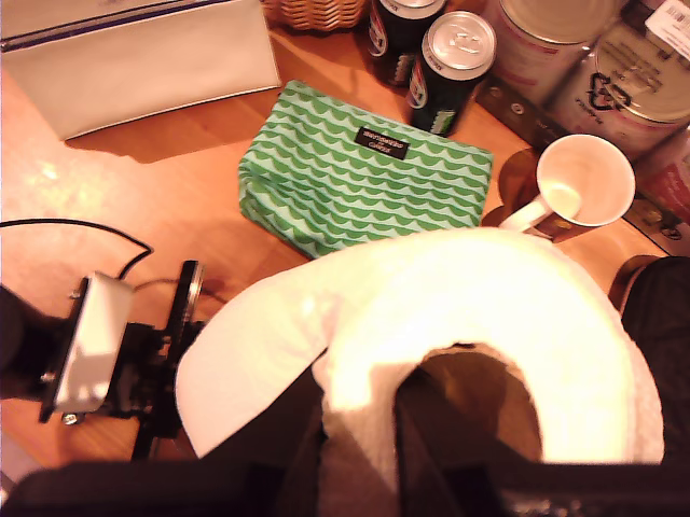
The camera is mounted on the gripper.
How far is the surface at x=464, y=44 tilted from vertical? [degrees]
81
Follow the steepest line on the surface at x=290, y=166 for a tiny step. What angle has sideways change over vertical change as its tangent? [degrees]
70
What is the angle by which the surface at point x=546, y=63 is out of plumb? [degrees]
1
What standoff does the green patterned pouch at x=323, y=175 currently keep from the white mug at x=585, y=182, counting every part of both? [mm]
19
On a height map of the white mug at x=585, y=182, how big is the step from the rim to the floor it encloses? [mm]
70
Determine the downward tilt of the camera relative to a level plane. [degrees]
75
